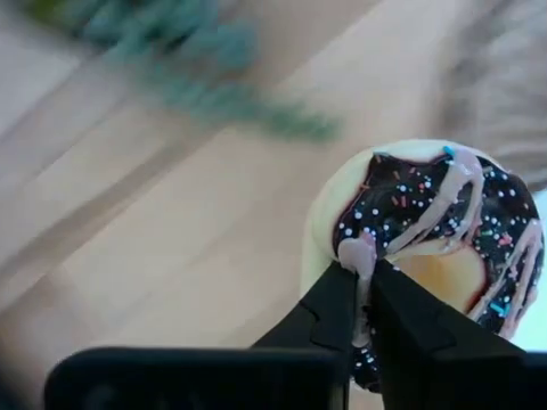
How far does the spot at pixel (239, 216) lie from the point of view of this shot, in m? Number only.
0.208
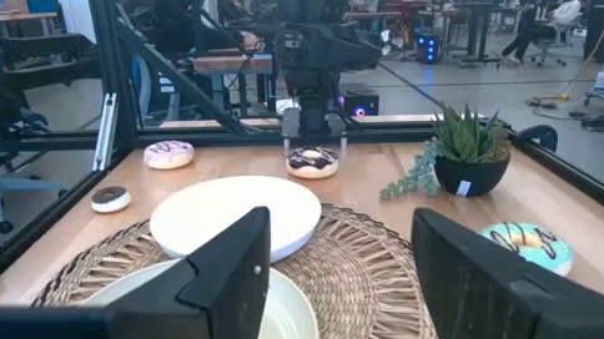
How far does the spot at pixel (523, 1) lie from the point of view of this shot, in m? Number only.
3.780
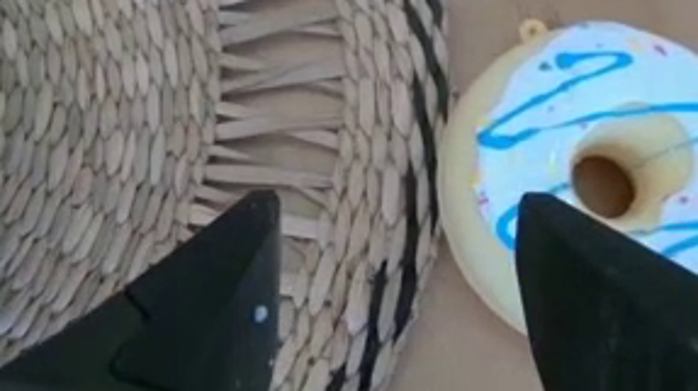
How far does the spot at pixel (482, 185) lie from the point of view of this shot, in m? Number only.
0.187
